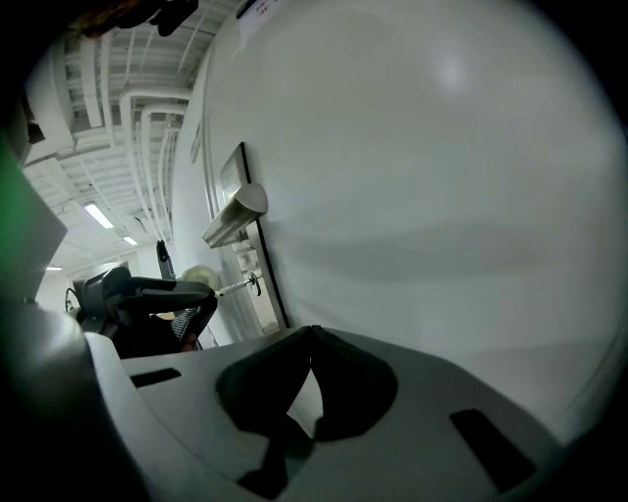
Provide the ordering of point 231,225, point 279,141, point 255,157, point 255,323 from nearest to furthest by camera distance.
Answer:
point 231,225
point 279,141
point 255,157
point 255,323

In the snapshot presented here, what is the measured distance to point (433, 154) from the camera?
2.61 inches

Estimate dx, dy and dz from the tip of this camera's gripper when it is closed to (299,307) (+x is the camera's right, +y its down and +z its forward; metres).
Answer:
(-0.011, 0.015, 0.069)

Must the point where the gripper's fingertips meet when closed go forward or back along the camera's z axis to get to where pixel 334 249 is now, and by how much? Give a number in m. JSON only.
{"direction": "forward", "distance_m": 0.021}

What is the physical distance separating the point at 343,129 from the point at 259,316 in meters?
0.27

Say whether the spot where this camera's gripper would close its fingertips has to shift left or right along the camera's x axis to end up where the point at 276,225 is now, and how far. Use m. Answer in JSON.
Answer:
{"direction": "left", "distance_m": 0.037}

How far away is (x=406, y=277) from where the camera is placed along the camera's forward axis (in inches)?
3.73

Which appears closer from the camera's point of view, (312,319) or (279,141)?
(279,141)

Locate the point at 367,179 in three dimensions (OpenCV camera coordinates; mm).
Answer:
(38, -52, 96)

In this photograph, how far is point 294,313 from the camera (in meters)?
0.18

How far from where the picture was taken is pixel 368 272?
0.368ft

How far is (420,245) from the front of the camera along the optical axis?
0.09 meters

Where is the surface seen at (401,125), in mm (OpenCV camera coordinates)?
(58, -83, 71)

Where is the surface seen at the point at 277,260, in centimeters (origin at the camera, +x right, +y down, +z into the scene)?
(-4.6, 1.0, 18.0)

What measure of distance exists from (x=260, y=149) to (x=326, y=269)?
0.16 meters

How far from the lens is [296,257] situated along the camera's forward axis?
0.16 metres

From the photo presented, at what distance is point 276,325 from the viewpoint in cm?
20.3

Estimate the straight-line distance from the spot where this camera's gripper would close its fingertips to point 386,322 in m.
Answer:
0.07

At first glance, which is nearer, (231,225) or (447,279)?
(447,279)

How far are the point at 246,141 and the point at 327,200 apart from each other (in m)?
0.16

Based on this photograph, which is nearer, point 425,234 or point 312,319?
point 425,234

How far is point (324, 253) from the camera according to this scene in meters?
0.13

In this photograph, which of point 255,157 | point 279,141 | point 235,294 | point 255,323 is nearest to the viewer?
point 279,141

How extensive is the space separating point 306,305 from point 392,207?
0.14 meters

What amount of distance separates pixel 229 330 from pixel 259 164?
0.78m

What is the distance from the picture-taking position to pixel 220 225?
113 mm

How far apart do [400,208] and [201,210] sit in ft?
1.94
